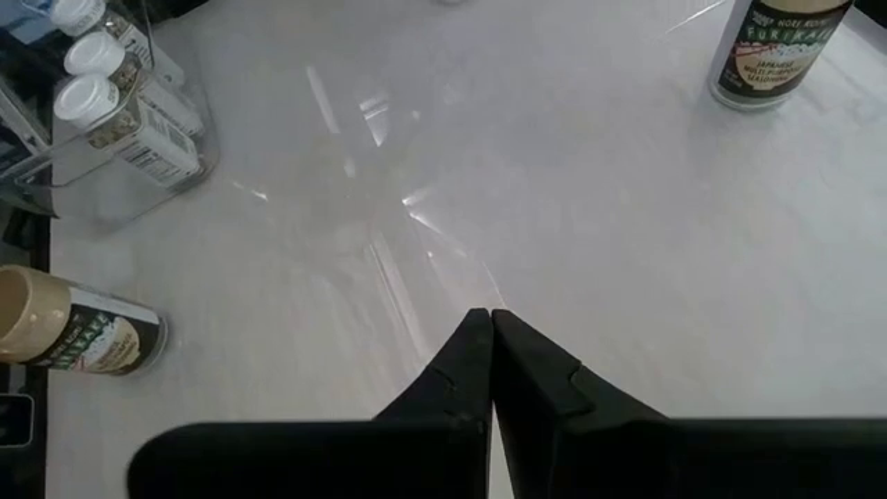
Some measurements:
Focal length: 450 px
Query: To drag a selection box from the center of the tan-topped spice jar at (72, 330) to the center of the white-topped jar at (97, 56) in top-origin pixel coordinates, would the y displacement be negative or positive?
Result: Negative.
Query: In image coordinates where y increases downward, which object has the bigger y value: the tan-topped spice jar at (72, 330) or the white-topped jar at (97, 56)?
Result: The tan-topped spice jar.
